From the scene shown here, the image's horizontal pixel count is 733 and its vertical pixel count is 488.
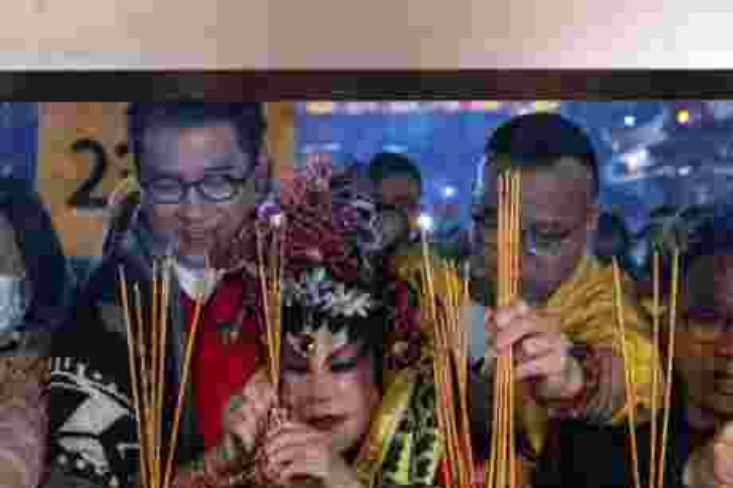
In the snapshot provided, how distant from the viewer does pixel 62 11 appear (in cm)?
171

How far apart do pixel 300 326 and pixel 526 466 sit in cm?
38

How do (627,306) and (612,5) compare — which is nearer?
(612,5)

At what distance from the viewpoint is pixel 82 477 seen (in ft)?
7.37

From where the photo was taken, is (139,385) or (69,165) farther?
(69,165)

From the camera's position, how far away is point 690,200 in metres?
16.9

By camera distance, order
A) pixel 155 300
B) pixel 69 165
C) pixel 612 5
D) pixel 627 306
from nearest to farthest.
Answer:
pixel 612 5
pixel 155 300
pixel 627 306
pixel 69 165

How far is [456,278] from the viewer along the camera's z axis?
200cm

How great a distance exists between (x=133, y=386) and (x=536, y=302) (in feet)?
2.07

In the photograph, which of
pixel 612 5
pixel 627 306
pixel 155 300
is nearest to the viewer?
pixel 612 5

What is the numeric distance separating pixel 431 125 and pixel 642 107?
6.39 m

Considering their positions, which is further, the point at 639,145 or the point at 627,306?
the point at 639,145

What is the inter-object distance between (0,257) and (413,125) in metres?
19.4

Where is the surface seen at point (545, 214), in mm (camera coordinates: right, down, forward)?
(268, -44, 2471)

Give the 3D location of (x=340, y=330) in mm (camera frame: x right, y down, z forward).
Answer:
(-36, 120, 2277)

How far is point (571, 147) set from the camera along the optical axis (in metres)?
2.47

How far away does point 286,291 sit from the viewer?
87.7 inches

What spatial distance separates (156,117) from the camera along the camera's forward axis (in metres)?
2.30

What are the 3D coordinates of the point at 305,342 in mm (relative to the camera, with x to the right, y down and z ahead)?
(-85, 136, 2278)

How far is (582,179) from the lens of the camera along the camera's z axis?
2.47m

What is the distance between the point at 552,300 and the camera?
245 centimetres

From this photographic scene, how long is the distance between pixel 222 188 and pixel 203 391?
291mm

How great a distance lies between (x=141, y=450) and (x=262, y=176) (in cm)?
47
